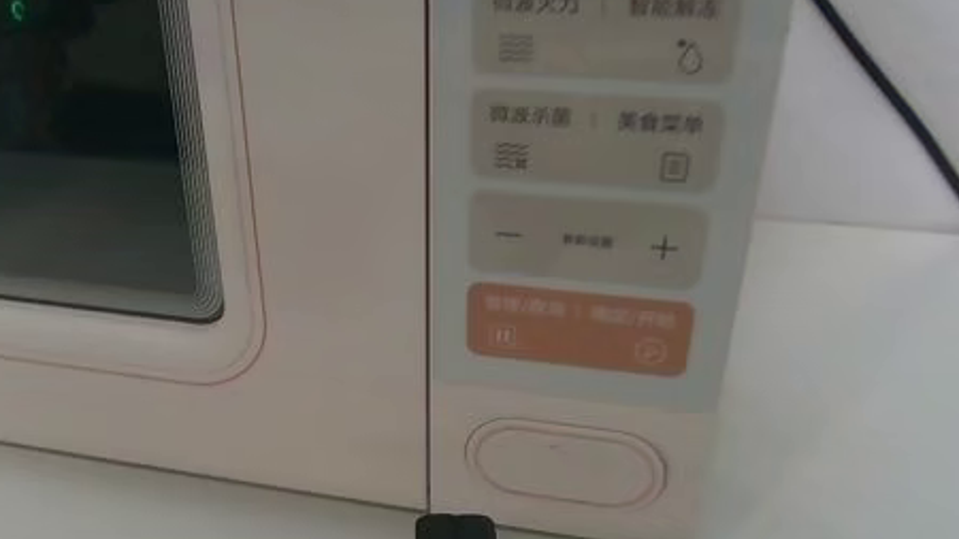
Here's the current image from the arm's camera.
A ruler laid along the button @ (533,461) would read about 56 mm.
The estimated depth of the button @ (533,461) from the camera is 242 mm.
